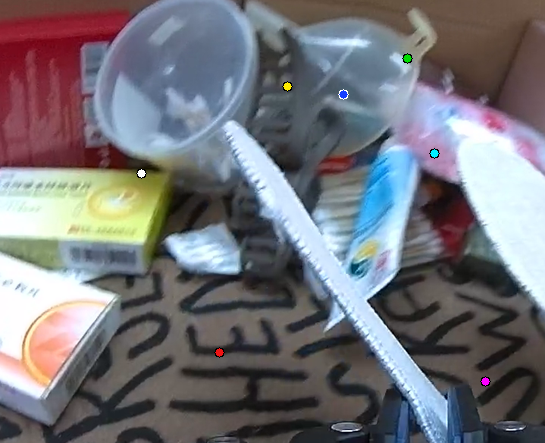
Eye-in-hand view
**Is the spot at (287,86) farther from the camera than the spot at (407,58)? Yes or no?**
No

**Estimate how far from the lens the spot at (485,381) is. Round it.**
0.25 m

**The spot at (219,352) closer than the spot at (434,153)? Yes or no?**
Yes

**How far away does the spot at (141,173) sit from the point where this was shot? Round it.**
0.33 m

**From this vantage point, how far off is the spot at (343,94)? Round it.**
0.33 m

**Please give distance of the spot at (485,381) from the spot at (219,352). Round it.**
0.13 m

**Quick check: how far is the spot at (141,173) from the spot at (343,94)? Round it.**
0.13 m

